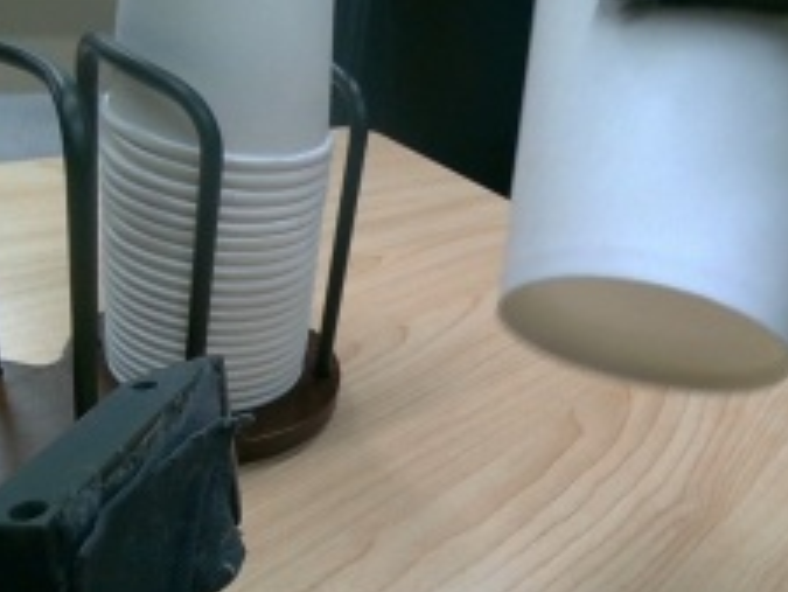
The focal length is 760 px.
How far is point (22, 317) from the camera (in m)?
0.324
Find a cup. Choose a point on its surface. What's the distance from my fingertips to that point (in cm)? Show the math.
Where the fingertips would meet: at (547, 399), depth ~ 11.2 cm
Cup: at (698, 110), depth ~ 11.4 cm
Ahead = object depth - fingertip depth = 11.4 - 11.2 = 0.2 cm
Right of the fingertips ~ 2.3 cm
Down from the fingertips ~ -4.3 cm
Straight-line distance = sqrt(ahead**2 + right**2 + down**2) = sqrt(0.2**2 + 2.3**2 + (-4.3)**2) = 4.9 cm
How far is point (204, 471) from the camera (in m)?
0.089
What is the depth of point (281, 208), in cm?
25.1
